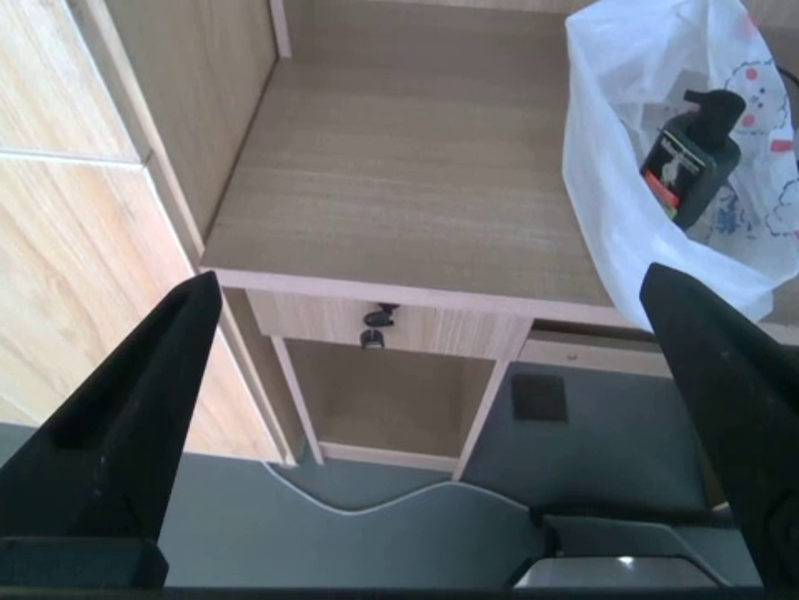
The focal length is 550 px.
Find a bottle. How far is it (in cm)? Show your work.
Position in the image: (694, 157)
Edge pixels: (661, 131), (730, 174)
Apparent span = √((730 - 661)² + (174 - 131)²) = 81 px
Actual span ≈ 6.8 cm
Depth = focal length · actual span / apparent span = 550 · 6.8 / 81 = 46.2 cm
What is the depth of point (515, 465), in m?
1.141
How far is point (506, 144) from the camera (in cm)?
60.5
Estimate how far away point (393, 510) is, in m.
1.096
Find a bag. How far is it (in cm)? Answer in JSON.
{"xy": [656, 49], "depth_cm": 58.9}
